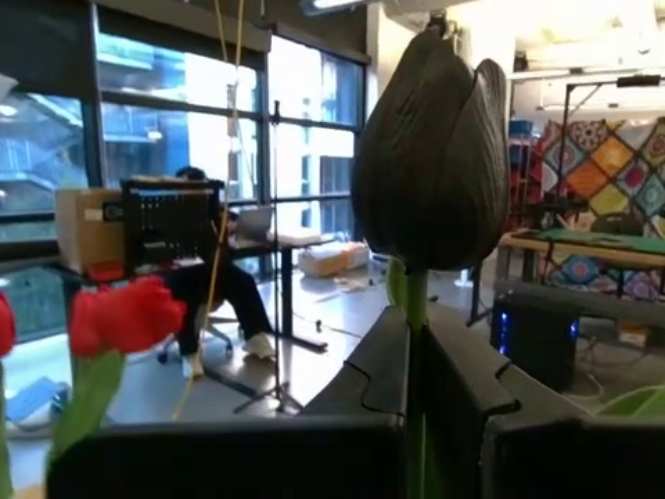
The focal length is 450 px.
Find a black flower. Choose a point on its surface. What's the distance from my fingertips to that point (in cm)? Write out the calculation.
Where the fingertips would meet: pixel (424, 326), depth ≈ 10.9 cm
Black flower: pixel (432, 146), depth ≈ 8.7 cm
Forward = object depth - fingertip depth = 8.7 - 10.9 = -2.2 cm
Right of the fingertips ≈ 0.0 cm
Down from the fingertips ≈ -3.8 cm
Total distance = sqrt(forward^2 + right^2 + down^2) = sqrt((-2.2)^2 + 0.0^2 + (-3.8)^2) = 4.4 cm
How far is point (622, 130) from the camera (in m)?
4.445
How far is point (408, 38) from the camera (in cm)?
570.0
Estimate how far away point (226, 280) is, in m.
2.768
